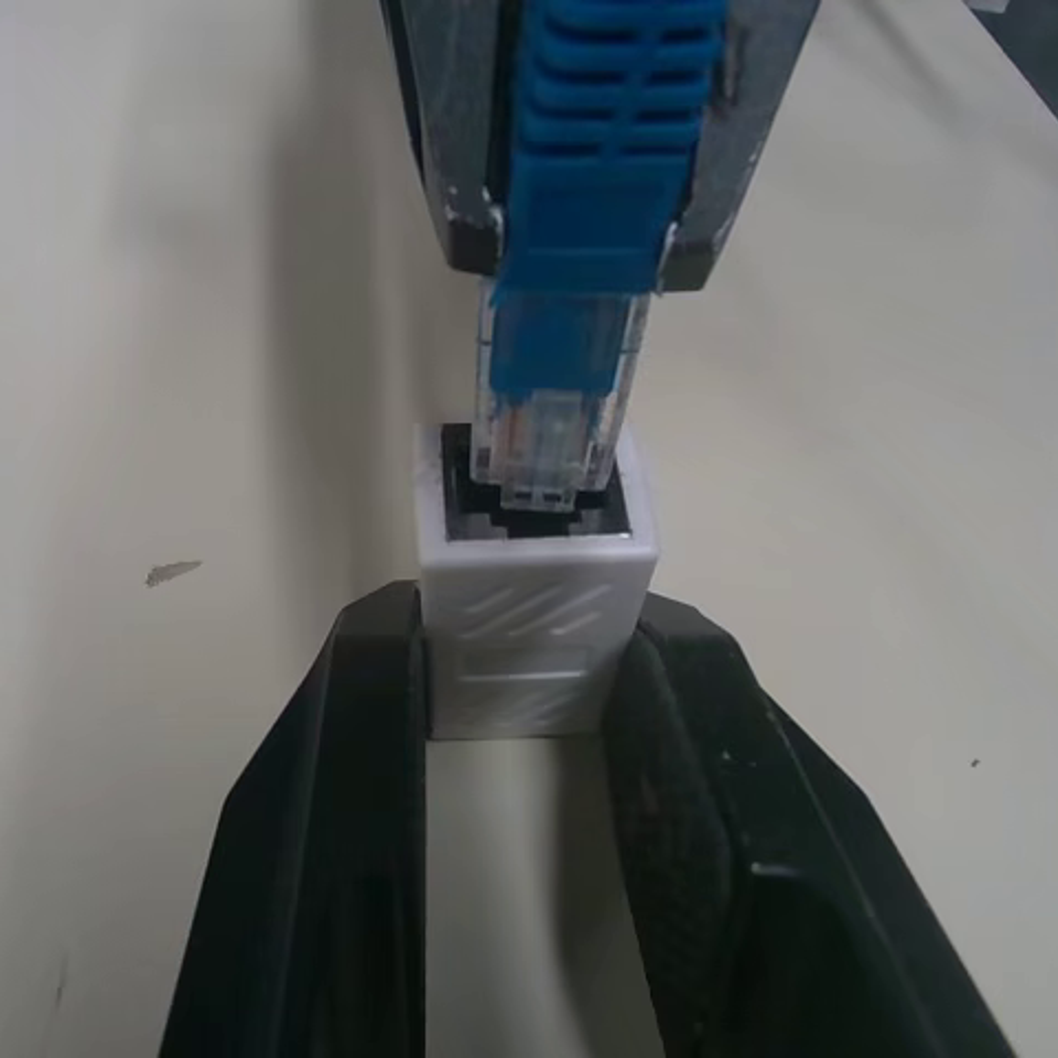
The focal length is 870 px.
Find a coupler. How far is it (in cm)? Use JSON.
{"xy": [538, 600], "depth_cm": 7.8}
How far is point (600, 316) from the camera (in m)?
0.065
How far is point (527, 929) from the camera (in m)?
0.085
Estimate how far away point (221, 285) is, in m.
0.142
